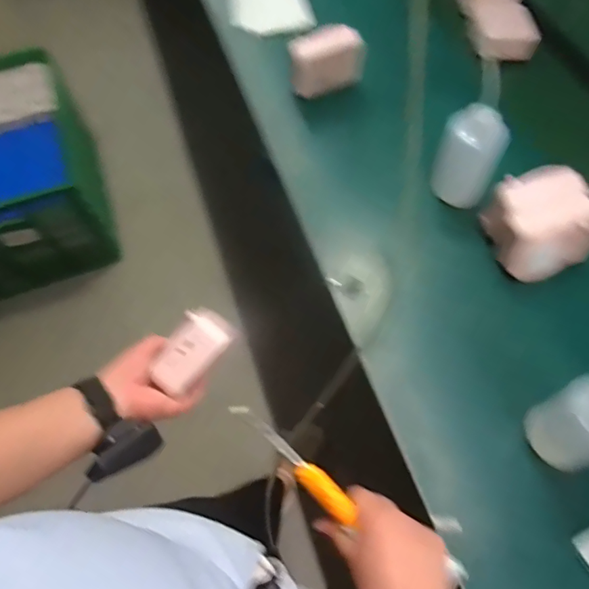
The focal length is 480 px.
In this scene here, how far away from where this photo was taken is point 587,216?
65.1 cm

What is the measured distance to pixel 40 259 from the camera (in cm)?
146.2

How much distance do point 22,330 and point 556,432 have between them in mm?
1506

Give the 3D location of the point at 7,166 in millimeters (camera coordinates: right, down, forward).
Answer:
(-867, -385, 1436)

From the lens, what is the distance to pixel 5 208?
131.8cm

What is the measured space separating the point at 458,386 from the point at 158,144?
4.088ft

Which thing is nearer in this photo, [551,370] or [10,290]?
[551,370]

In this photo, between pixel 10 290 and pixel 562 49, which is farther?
pixel 10 290

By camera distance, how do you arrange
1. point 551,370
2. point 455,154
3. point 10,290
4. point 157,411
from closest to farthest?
point 157,411
point 551,370
point 455,154
point 10,290

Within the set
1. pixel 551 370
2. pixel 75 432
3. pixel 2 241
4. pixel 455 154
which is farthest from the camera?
pixel 2 241

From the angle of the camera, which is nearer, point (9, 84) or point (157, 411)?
point (157, 411)

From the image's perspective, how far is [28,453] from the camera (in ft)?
1.394

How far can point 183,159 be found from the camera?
1.562 metres

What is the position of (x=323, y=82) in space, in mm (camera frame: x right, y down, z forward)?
(54, -394, 886)

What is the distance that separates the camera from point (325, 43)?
2.798 feet

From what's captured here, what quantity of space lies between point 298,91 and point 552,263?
1.795 feet

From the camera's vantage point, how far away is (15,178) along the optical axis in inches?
57.70

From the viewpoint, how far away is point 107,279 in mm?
1578

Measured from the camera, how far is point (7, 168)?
1437 mm

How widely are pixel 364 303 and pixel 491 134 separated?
0.311 meters

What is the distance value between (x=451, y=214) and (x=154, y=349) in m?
0.519

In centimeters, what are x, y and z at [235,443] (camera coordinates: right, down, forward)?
(-8.5, 21.5, 68.9)

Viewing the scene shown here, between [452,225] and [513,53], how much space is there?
16.80 inches
